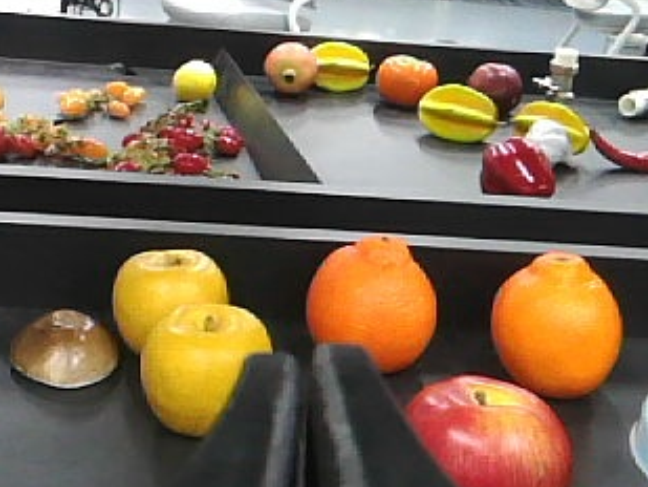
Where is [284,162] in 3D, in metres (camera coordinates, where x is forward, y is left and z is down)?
(1.106, 0.043, -0.086)

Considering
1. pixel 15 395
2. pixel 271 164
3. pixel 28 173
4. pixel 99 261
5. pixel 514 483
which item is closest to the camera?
pixel 514 483

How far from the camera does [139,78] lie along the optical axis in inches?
58.03

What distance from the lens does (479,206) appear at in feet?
2.988

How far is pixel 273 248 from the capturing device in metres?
0.785

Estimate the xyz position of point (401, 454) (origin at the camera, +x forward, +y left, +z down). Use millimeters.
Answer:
(94, -7, 18)

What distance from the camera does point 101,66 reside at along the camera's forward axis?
1.501m

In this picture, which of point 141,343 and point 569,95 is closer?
point 141,343

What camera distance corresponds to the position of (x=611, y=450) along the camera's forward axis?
694 millimetres

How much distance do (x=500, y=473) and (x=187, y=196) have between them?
1.410 feet

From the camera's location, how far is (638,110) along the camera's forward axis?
4.905 ft

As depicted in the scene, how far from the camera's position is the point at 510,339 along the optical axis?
28.95 inches

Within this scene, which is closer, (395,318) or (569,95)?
(395,318)

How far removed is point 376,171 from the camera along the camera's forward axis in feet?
3.845

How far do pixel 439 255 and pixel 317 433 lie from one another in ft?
2.327

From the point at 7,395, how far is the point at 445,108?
77.3cm

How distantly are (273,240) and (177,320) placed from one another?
0.154 metres

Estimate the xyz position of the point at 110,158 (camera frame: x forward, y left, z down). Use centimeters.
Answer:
(108.3, 22.4, -8.9)

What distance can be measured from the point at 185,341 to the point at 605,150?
774mm

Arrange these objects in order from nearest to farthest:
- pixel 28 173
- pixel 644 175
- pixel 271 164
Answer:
1. pixel 28 173
2. pixel 271 164
3. pixel 644 175

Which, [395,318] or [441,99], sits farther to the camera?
[441,99]

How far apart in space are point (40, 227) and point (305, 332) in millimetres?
211

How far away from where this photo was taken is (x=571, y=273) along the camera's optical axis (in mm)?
733
